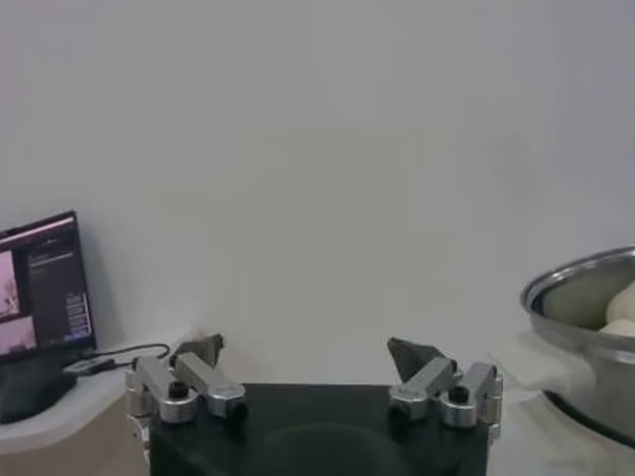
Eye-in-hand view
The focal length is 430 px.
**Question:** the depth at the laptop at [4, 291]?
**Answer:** 81.5 centimetres

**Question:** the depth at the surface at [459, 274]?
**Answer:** 67.2 centimetres

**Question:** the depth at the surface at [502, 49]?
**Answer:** 66.8 centimetres

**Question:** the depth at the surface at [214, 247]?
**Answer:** 75.6 centimetres

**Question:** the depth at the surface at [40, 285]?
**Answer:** 79.6 centimetres

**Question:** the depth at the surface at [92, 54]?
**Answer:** 81.3 centimetres

